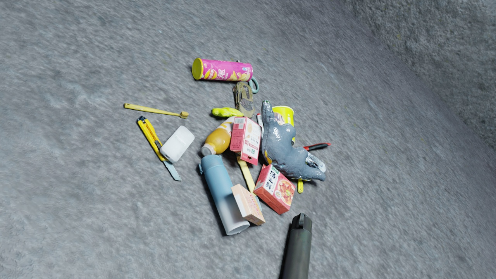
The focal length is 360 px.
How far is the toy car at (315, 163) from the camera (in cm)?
127.6
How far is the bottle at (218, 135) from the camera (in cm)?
106.5
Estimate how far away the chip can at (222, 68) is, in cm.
124.6
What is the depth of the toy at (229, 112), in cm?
115.7
